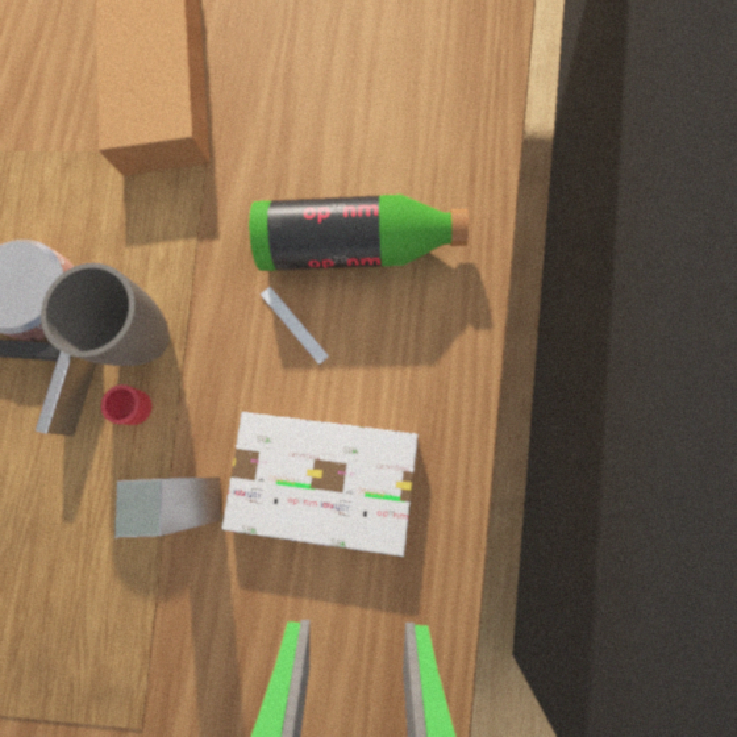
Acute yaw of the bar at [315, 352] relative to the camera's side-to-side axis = 50°
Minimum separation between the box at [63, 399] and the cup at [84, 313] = 8 mm
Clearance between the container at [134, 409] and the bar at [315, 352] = 131 mm
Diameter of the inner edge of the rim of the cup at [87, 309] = 63 mm
